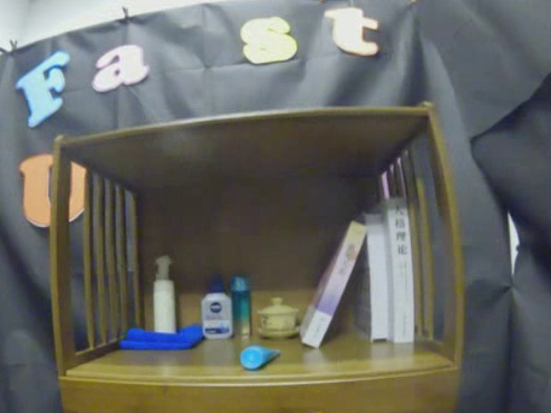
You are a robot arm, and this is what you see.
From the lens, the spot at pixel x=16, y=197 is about 95.1 centimetres away.
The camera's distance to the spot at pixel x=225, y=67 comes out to 98.9 centimetres.
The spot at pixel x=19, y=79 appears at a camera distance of 107.7 centimetres.
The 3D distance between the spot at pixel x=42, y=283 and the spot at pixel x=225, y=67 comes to 81.3 centimetres.
